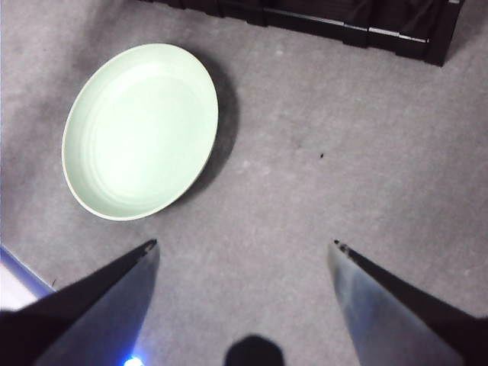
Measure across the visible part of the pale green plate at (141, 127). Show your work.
Actual span ≈ 19.8 cm
Edges: (93, 213), (186, 51)
Span in pixels = √((186 − 93)² + (213 − 51)²) = 187 px
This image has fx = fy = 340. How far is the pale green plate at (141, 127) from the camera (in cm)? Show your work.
Distance from the camera = focal length × actual span ÷ span in pixels = 340 × 19.8 ÷ 187 = 36.0 cm
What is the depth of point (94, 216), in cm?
39.6
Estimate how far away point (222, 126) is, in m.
0.363
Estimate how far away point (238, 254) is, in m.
0.326
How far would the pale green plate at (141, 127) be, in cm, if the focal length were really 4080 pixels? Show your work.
Distance from the camera = focal length × actual span ÷ span in pixels = 4080 × 19.8 ÷ 187 = 432.0 cm
